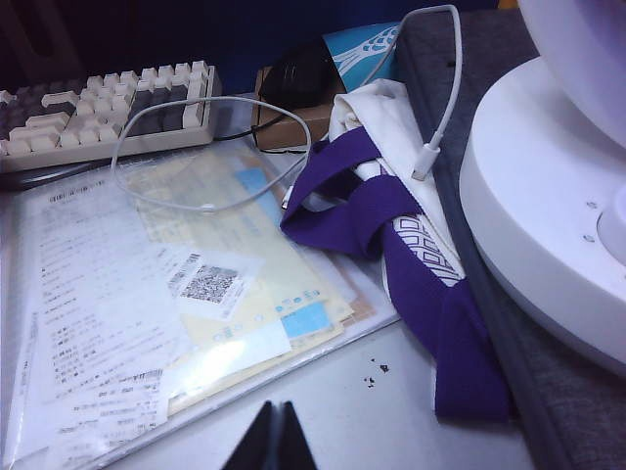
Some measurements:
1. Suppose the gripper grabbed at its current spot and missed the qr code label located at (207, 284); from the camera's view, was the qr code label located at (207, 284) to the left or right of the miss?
left
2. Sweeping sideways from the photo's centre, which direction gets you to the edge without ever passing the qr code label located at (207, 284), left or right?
right
